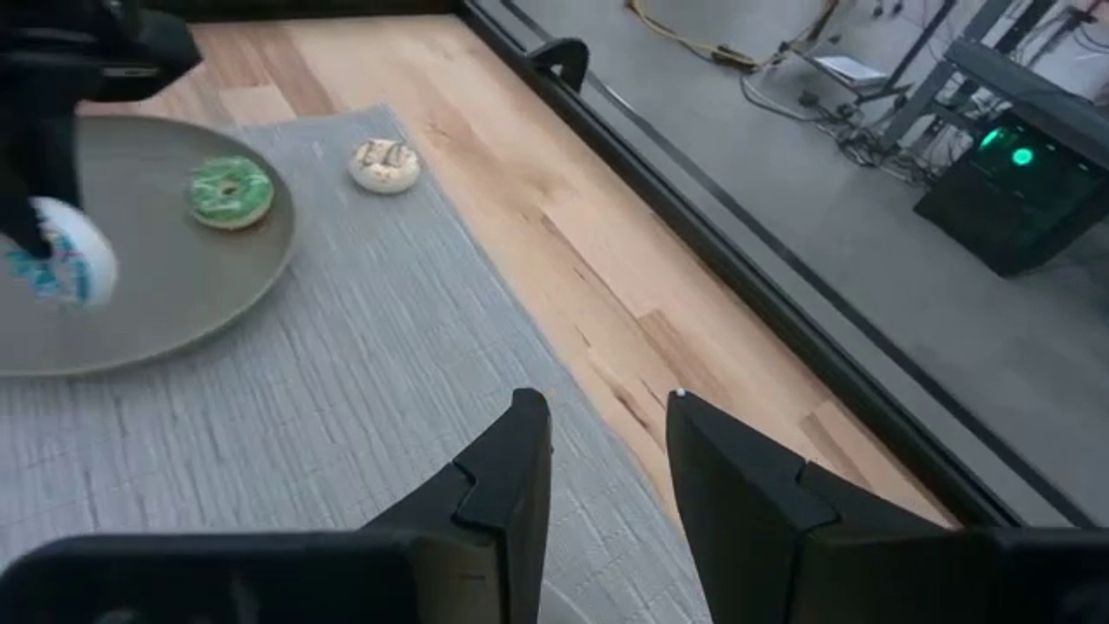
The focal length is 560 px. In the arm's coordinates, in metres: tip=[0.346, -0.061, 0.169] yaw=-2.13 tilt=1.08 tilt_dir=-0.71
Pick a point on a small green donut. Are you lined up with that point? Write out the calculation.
Small green donut: at (229, 191)
Spot straight below the gripper: (469, 621)
Error right in the image ≈ -0.173 m
Error up in the image ≈ 0.221 m
Image right, in the arm's axes = (cos(yaw), sin(yaw)) = (cos(-2.13), sin(-2.13)) = (-0.531, -0.848)
Image up, in the arm's axes = (-sin(yaw), cos(yaw)) = (0.848, -0.531)
Move = error right × image right + error up × image up = -0.173 × (-0.531, -0.848) + 0.221 × (0.848, -0.531) = (0.279, 0.029) m
Target = tip + move = (0.346, -0.061) + (0.279, 0.029) = (0.625, -0.032) m
Length of the move = √(0.279² + 0.029²) = 0.281 m
Lined up (within 0.02 m)? 0.281 ≥ 0.02, so no
